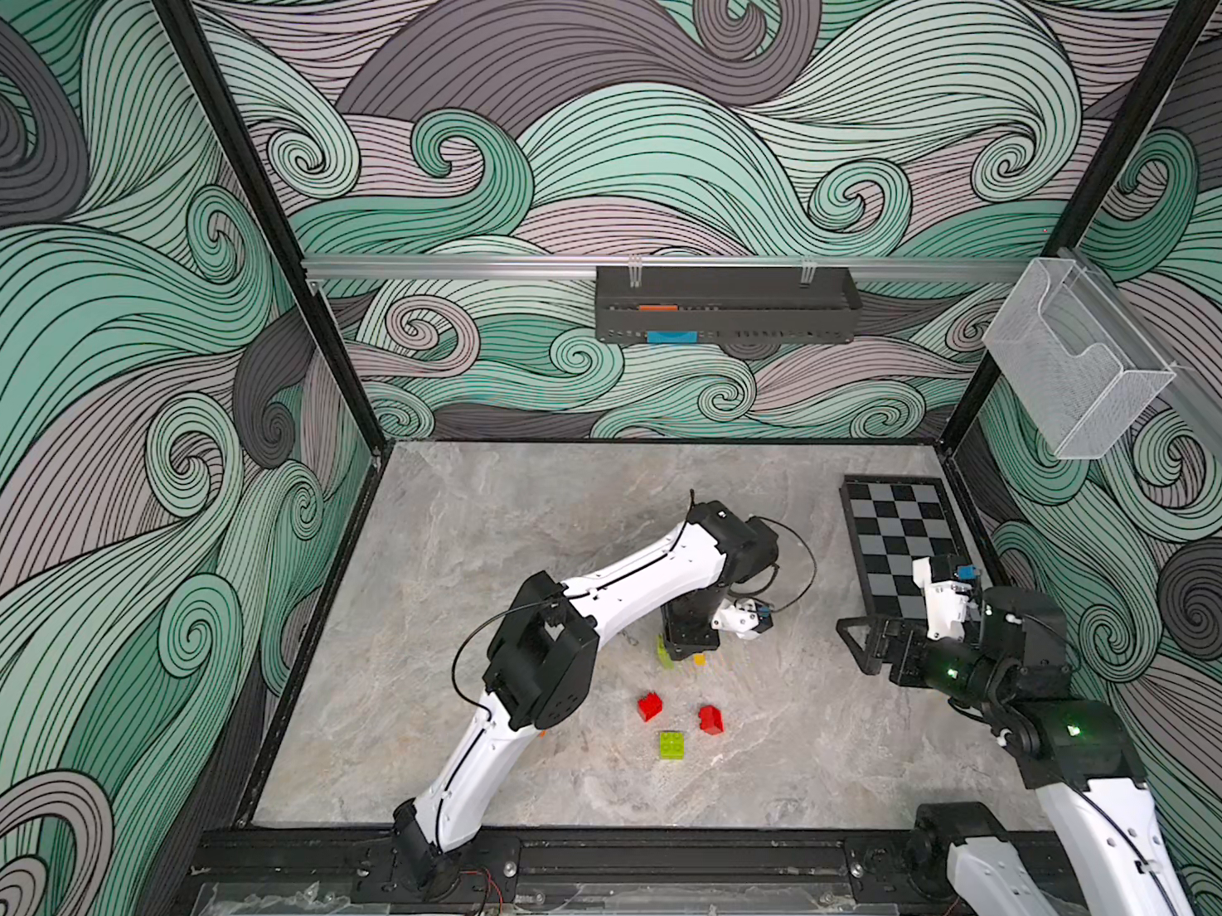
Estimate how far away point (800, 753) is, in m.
0.85
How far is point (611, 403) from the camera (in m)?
1.20
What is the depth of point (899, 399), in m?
1.22
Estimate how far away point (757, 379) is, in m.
1.18
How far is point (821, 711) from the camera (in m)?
0.88
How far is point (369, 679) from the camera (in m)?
0.92
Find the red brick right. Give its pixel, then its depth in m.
(711, 720), 0.842 m
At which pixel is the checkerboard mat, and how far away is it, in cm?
(894, 522), 106.0 cm
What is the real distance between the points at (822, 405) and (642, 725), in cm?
71.9
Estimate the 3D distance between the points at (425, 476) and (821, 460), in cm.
78.5
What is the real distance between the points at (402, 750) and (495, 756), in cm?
34.0
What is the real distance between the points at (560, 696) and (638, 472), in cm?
68.9
